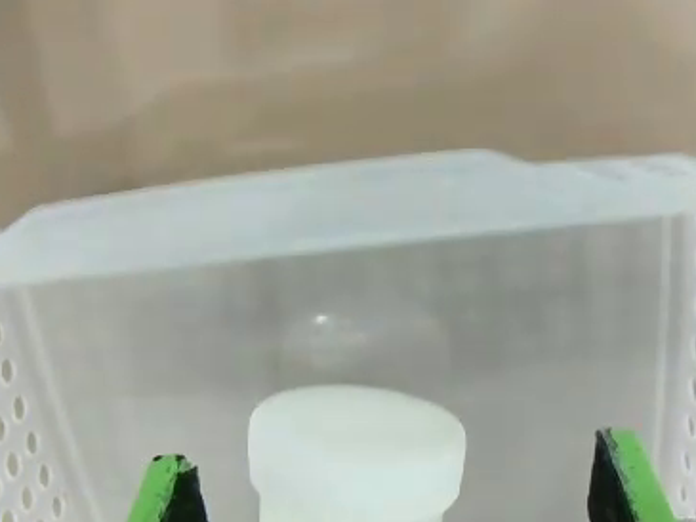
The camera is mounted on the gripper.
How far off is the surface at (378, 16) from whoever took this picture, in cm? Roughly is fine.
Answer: Approximately 16 centimetres.
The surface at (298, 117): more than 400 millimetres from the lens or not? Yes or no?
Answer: No.
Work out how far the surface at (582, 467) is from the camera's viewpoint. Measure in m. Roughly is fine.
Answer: Approximately 0.19 metres.
